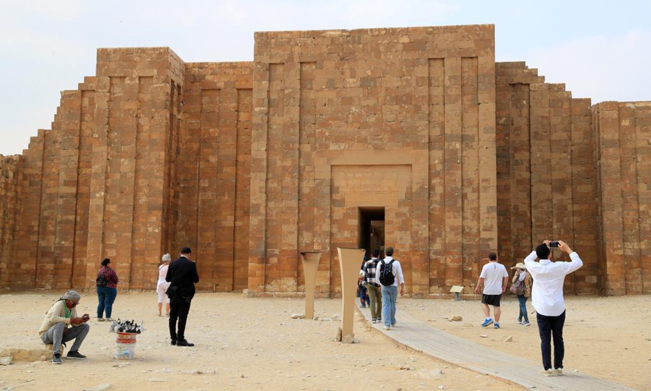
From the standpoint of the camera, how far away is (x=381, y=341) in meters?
11.3

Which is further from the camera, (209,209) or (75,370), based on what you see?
(209,209)

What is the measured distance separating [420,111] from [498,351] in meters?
13.1

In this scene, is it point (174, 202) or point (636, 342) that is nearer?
point (636, 342)

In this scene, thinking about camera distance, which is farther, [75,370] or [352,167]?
[352,167]

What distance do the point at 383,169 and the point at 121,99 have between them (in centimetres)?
1022

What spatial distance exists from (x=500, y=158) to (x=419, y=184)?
4088mm

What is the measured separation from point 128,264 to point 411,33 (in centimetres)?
1280

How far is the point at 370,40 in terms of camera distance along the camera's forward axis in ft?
73.4

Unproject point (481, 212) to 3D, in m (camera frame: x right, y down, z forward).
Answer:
(5.07, 0.54, 21.11)

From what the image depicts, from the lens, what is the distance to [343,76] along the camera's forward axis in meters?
22.4

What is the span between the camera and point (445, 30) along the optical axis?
2208 cm

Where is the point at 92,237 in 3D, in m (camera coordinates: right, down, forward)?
(-8.43, 1.52, 23.48)

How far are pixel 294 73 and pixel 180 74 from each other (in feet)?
17.8

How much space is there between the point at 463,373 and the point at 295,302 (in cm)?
1255

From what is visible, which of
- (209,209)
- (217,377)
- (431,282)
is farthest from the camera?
(209,209)

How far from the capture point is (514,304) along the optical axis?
19.6 metres

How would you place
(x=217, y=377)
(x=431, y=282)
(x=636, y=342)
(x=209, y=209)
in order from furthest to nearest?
(x=209, y=209) > (x=431, y=282) > (x=636, y=342) > (x=217, y=377)

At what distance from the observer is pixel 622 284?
21.5 m

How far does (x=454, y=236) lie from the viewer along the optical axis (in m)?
21.2

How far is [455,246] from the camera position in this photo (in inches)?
833

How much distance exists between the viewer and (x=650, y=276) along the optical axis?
2147cm

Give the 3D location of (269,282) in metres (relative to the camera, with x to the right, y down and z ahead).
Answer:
(-1.89, 2.92, 21.80)
